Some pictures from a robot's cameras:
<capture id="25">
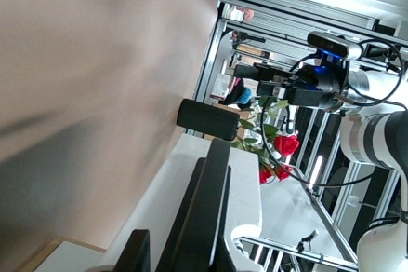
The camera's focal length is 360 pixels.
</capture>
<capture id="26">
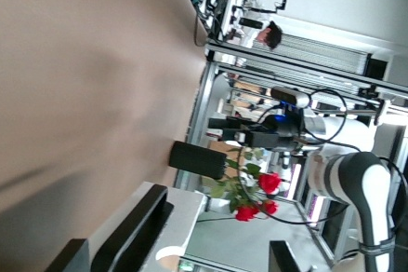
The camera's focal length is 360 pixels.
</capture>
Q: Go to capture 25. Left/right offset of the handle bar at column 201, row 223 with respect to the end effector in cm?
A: 1.0 centimetres right
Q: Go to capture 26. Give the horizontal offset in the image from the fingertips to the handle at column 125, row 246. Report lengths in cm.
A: 4.4 centimetres left
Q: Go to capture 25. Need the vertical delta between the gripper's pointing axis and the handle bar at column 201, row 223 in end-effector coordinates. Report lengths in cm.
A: 1.8 centimetres up
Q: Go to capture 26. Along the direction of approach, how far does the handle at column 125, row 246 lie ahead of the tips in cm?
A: 8.3 centimetres
